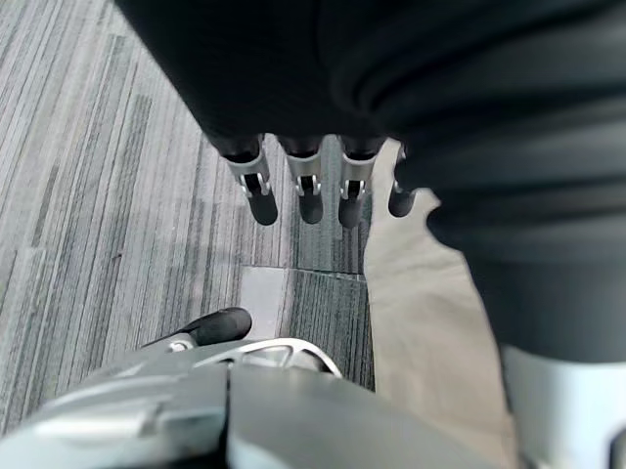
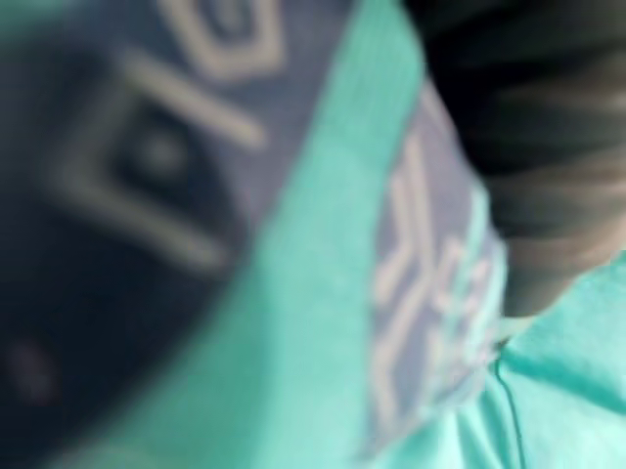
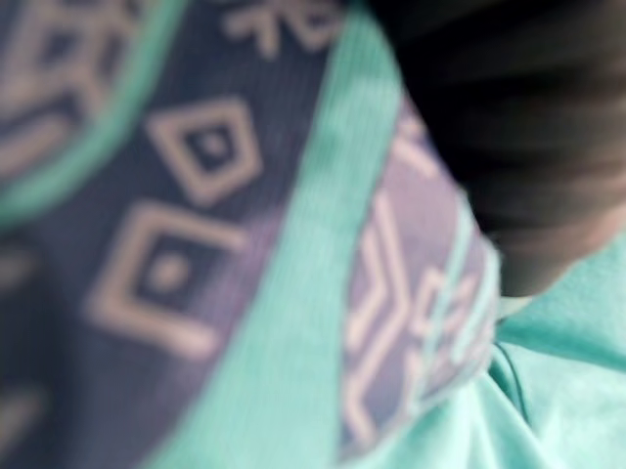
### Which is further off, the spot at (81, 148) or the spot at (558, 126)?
spot at (558, 126)

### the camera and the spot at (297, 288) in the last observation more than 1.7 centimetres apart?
Yes

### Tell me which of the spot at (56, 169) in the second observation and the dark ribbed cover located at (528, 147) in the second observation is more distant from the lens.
dark ribbed cover located at (528, 147) in the second observation

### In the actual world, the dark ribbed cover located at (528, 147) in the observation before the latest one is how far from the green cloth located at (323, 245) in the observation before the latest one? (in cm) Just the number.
4.8

